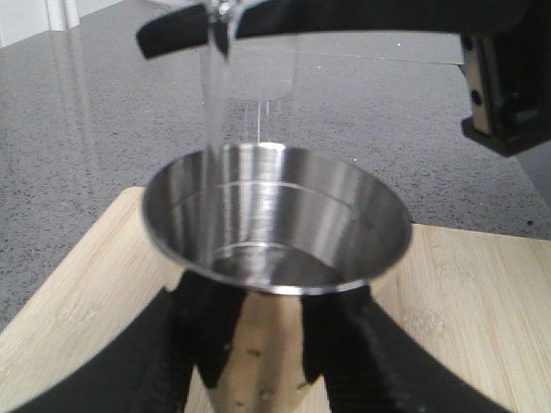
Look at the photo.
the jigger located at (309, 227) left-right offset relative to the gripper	right 0.4 in
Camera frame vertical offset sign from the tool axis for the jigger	up
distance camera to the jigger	4.2 in
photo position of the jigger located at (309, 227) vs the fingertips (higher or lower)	higher
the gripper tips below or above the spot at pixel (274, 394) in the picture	above
